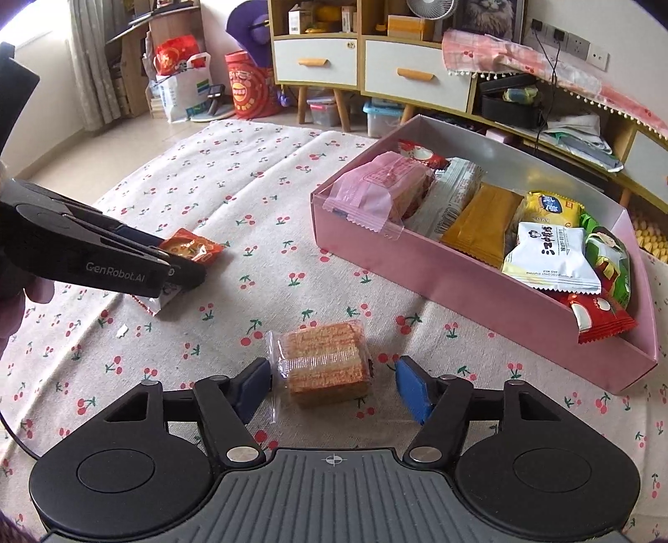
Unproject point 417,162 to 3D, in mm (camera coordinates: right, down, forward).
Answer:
(61, -93, 213)

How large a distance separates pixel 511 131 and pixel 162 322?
101.1 centimetres

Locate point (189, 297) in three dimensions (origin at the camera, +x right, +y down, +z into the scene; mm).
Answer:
(-100, 6, 197)

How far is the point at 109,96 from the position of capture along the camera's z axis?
147.3cm

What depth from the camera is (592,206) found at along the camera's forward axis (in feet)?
0.753

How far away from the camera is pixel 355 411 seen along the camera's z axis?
0.484 ft

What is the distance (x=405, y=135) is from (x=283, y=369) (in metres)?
0.245

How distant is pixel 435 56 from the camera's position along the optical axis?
2.363 ft

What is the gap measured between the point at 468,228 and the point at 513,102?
826mm

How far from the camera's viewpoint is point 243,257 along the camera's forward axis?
8.70 inches

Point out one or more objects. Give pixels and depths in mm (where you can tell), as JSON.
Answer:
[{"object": "clear-wrapped wafer block", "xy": [324, 368]}, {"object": "pink box", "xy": [418, 267], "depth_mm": 180}, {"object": "small white scrap", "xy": [122, 331], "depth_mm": 179}]

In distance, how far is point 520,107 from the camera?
683mm

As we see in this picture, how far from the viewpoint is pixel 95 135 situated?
1631 mm

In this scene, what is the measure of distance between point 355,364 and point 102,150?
6.918 ft

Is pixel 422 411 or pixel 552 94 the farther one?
pixel 552 94

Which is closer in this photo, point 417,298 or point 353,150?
point 417,298

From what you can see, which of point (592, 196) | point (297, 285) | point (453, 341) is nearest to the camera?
point (453, 341)

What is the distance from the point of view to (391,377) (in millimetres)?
161
